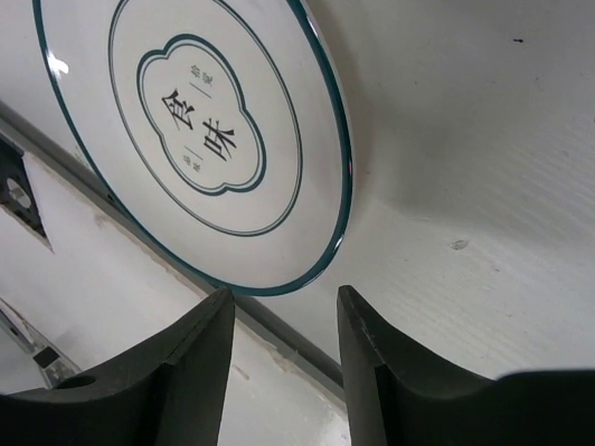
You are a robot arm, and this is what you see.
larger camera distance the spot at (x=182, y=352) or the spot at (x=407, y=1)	spot at (x=407, y=1)
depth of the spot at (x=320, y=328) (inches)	9.3
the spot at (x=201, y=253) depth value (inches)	10.0
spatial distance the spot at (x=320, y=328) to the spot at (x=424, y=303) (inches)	2.8
